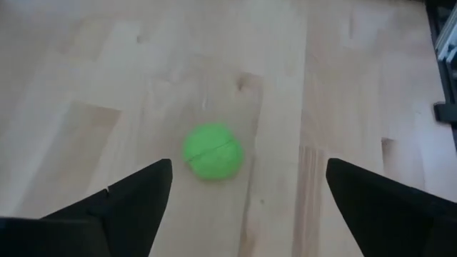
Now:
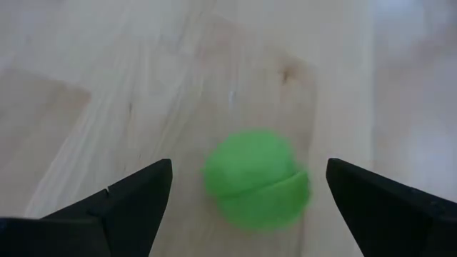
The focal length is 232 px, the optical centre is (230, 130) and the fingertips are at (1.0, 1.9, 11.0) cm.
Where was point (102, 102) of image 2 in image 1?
[127, 115]
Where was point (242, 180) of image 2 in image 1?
[198, 150]
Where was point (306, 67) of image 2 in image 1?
[255, 79]
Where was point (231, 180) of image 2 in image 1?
[192, 151]
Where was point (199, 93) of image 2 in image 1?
[183, 103]
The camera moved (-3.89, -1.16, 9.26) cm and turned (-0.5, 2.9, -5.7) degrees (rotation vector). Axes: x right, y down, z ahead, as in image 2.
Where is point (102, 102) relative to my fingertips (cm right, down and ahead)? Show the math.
Match in image 1: (127, 115)
Lens distortion: small, but there's too little parallax to triangulate reliably
Estimated depth: about 13.7 cm
Right of the camera = (x - centre x) * depth / focal length = (102 - 230) * 13.7 / 232 = -7.6 cm
Down from the camera = (y - centre y) * depth / focal length = (102 - 130) * 13.7 / 232 = -1.7 cm
From the fingertips = (right, down, depth) - fingertips = (-7.6, -1.7, 13.7) - (1.0, 1.9, 11.0) = (-8.6, -3.6, 2.7) cm
Is that point where the fingertips would close? no
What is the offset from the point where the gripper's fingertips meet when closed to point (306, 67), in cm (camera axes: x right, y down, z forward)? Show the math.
Match in image 1: (255, 79)
Lens distortion: small
Corrected for the turn = (255, 79) rotated by (0.5, -2.9, 5.7) degrees = (248, 79)
Shift in x = 248 - 306 = -58 px
Pixels from centre = 248 - 230 = 18 px
Depth = (focal length * move right - pixels from centre * move ahead) / shift = (232 * (-3.89) - 18 * 9.26) / (-58) = (-902.48 - 166.68) / (-58) = -1069.16 / (-58) = 18.4 cm
Right of the camera = (x - centre x) * depth / focal length = (306 - 230) * 18.4 / 232 = 6.0 cm
Down from the camera = (y - centre y) * depth / focal length = (67 - 130) * 18.4 / 232 = -5.0 cm
From the fingertips = (right, down, depth) - fingertips = (6.0, -5.0, 18.4) - (1.0, 1.9, 11.0) = (5.0, -6.9, 7.4) cm
Is that point where the fingertips would close? no
